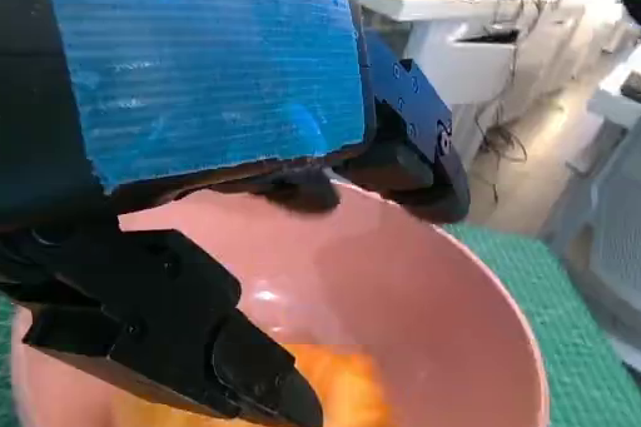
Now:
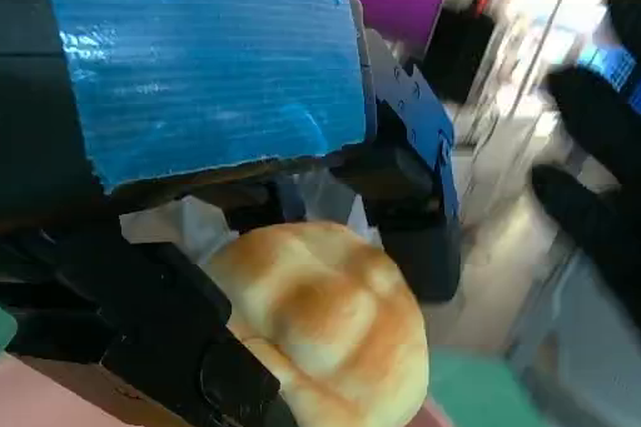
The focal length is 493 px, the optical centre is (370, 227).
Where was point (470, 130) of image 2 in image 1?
[513, 16]
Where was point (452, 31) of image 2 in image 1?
out of view
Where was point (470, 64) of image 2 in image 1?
out of view
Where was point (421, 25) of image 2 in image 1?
out of view
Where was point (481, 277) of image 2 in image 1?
[518, 172]
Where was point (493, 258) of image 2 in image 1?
[531, 153]
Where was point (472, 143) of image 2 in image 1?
[515, 32]
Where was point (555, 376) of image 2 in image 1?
[588, 265]
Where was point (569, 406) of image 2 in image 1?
[599, 293]
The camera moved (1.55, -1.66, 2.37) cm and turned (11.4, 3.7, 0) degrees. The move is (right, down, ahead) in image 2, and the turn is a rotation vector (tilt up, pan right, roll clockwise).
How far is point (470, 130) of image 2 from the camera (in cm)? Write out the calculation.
Same point in image 1: (513, 16)
Lens distortion: small
With the camera's turn undone = (513, 16) rotated by (-11.4, -3.7, 0) degrees = (471, 127)
Shift in y = 127 - 130 = -3 px, too small to triangulate
Estimated depth ≈ 161.2 cm
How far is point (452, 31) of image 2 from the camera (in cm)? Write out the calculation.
Same point in image 1: out of view, so can't triangulate
Estimated depth ≈ 142.9 cm
